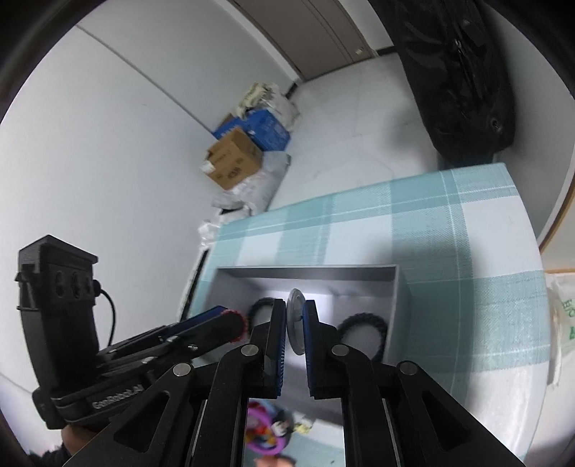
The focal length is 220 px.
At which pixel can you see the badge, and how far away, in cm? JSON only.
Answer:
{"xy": [295, 322], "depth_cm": 12.3}

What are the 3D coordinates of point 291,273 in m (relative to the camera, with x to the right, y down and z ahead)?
(-0.002, 0.019, 0.176)

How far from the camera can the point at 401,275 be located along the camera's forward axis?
0.386 feet

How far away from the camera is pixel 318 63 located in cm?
167.6

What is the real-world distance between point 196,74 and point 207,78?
0.095 metres

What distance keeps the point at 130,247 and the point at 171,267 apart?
24.6cm

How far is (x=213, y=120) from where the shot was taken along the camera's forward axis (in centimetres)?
117.4

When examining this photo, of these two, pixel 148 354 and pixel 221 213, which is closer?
pixel 148 354

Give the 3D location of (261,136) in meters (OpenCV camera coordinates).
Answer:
(-0.182, -0.641, 1.138)

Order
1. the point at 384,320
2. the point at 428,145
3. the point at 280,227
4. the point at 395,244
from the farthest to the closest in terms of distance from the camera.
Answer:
the point at 428,145 > the point at 280,227 > the point at 395,244 > the point at 384,320

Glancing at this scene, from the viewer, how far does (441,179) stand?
0.183 meters

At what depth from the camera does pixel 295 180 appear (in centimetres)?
107.8

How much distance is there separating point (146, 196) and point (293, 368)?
3.487 feet

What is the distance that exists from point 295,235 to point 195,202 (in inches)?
40.14

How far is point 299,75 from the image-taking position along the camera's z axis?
1.851 m

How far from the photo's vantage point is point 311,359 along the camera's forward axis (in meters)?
0.076

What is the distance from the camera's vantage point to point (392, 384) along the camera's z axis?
0.062 metres

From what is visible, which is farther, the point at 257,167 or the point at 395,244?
the point at 257,167
